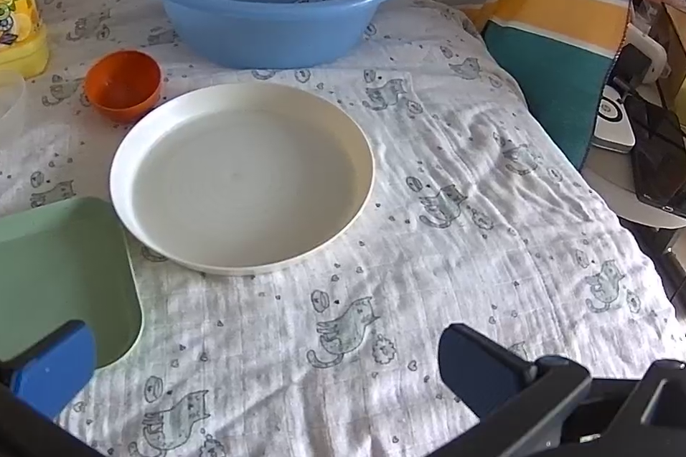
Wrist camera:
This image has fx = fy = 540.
### If the green square plate near (15, 276) were pushed to the left in the image, would it end up nearer the photo's centre?
no

### Which way should the camera pan to push the orange cup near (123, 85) further from the centre of the view, left or right?
right

### If you were aiming the camera, would you swing it left or right to put the orange cup dead centre?
left

